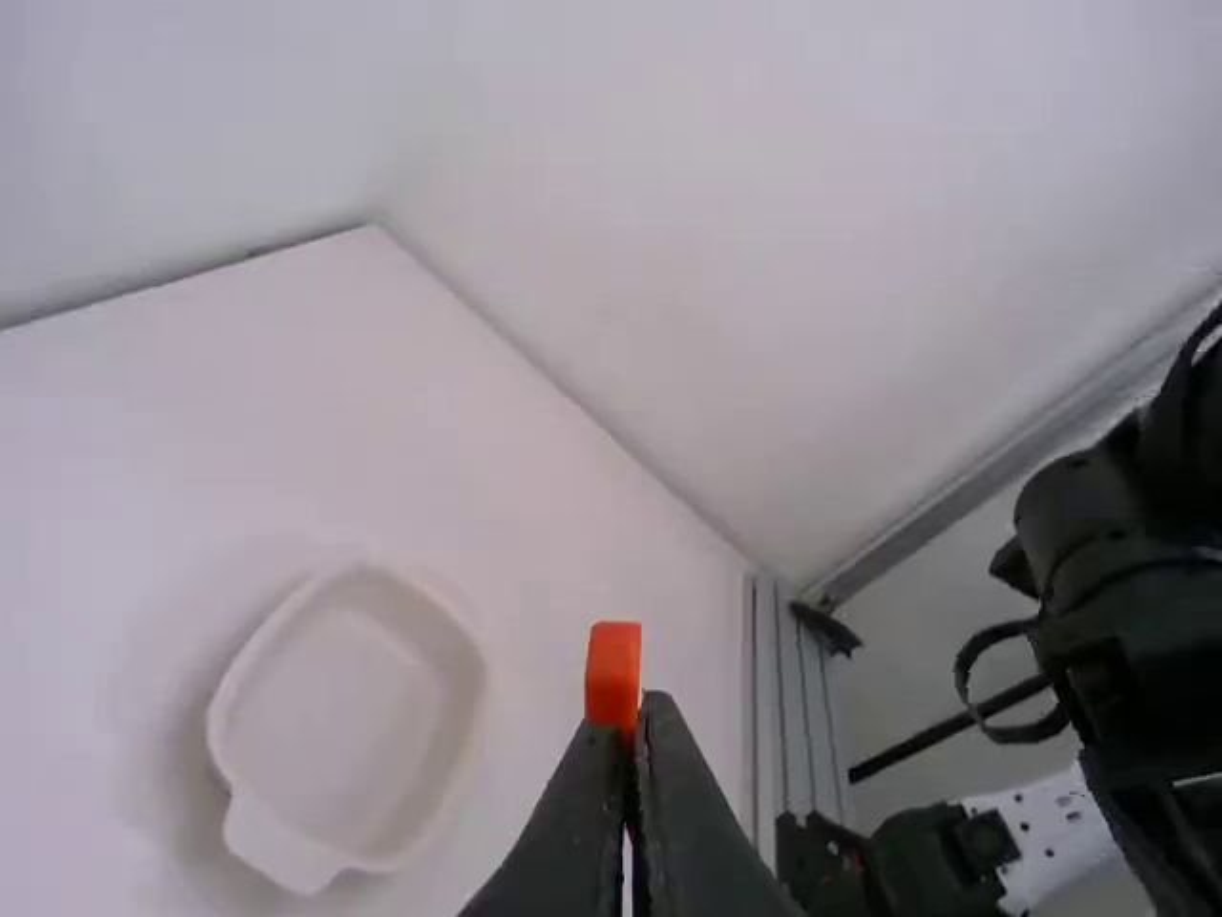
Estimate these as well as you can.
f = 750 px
What would you say the width of the shallow white dish is, in cm? A rough figure will do. Say it as you would aloud.
Fifteen centimetres.
